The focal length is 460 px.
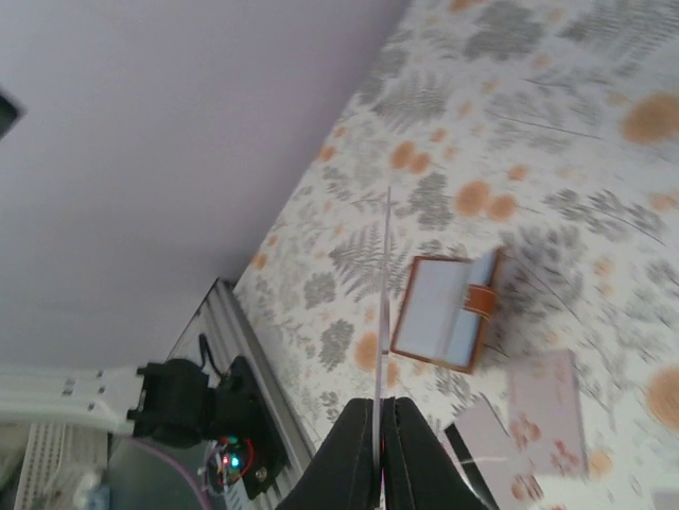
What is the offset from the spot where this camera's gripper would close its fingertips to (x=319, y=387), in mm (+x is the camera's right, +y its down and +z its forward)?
(-32, 119, 437)

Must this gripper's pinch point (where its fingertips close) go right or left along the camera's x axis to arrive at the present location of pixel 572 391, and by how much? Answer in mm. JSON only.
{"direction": "right", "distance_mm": 160}

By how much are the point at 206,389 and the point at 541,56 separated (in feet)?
1.72

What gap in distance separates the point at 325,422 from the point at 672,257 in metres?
0.37

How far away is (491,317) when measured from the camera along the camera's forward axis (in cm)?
39.3

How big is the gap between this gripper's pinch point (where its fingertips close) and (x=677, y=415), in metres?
0.27

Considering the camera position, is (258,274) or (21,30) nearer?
(21,30)

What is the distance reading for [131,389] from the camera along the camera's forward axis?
1.648ft

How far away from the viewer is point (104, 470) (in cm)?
87.4

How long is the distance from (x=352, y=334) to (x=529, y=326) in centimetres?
21.6

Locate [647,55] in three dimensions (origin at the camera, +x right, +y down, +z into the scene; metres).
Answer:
(0.267, -0.173, 0.372)

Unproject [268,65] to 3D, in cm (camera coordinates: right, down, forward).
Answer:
(-10.7, -29.2, 71.4)

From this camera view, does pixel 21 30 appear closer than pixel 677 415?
No

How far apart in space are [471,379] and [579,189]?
0.19 metres

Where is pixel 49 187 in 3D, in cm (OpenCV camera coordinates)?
(-40.5, -9.4, 67.0)

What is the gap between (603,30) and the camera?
41.7cm

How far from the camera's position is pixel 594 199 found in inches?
14.18

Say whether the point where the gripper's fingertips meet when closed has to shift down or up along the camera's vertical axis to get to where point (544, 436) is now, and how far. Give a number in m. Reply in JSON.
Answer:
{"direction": "down", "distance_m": 0.098}

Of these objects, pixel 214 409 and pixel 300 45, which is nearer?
pixel 214 409

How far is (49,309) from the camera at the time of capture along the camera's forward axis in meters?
0.75

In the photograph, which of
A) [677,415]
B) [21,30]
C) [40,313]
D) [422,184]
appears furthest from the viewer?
[40,313]

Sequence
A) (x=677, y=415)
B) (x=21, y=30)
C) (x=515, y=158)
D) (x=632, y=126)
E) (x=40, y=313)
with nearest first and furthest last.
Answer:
(x=677, y=415) → (x=632, y=126) → (x=515, y=158) → (x=21, y=30) → (x=40, y=313)

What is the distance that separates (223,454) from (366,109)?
51.8 cm

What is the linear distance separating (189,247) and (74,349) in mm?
253

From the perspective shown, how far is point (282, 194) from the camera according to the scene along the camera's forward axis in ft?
2.63

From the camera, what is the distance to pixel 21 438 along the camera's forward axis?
126.4 cm

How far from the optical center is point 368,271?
544 millimetres
